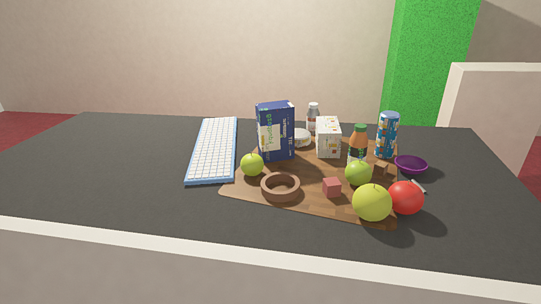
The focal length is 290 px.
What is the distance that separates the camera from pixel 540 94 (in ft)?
5.058

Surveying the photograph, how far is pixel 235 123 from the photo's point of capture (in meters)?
1.090

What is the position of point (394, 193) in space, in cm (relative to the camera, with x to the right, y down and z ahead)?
(26.4, 8.9, 62.7)

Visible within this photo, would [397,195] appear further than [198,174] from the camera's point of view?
No

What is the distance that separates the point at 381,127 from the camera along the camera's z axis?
2.680ft

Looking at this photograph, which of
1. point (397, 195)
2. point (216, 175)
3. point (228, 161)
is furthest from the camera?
point (228, 161)

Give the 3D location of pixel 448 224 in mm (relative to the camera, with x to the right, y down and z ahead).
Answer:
(374, 152, 619)

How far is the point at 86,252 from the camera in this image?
1.101 ft

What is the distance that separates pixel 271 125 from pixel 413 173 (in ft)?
1.289

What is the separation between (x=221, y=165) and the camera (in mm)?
827

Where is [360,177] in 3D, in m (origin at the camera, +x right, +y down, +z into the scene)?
(0.217, 0.061, 0.711)

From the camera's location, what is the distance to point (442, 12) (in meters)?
2.021

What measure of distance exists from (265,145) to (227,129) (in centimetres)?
26.3

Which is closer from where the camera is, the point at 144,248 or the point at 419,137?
the point at 144,248

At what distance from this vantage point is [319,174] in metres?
0.801

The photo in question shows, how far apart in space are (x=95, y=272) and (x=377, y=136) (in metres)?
0.735

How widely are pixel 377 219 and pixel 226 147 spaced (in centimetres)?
50.1

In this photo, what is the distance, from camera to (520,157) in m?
1.717

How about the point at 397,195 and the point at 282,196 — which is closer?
the point at 397,195

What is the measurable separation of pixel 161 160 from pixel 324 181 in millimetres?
505

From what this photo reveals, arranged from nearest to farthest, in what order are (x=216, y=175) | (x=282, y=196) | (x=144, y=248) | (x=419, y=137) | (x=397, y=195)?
(x=144, y=248)
(x=397, y=195)
(x=282, y=196)
(x=216, y=175)
(x=419, y=137)

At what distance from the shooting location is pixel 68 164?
90.1 centimetres

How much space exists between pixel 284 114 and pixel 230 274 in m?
0.555
